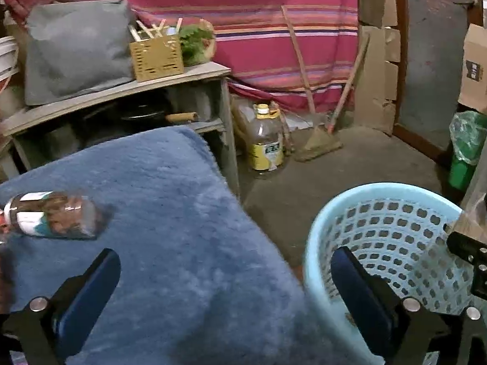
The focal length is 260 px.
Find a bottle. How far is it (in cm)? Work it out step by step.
Location: (264, 145)
Edge pixels: (265, 104), (265, 172)
Apparent size = 172 - 104 = 68 px
Physical size: about 30.7 cm
Distance from the camera = focal length * physical size / apparent size = 260 * 30.7 / 68 = 117.4 cm
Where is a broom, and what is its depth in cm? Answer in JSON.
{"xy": [320, 143], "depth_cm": 133.8}
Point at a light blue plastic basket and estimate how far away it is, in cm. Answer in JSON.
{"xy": [392, 224], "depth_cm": 30.7}
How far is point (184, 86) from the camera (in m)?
0.86
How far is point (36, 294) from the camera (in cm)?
20.4
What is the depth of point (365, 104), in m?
1.47
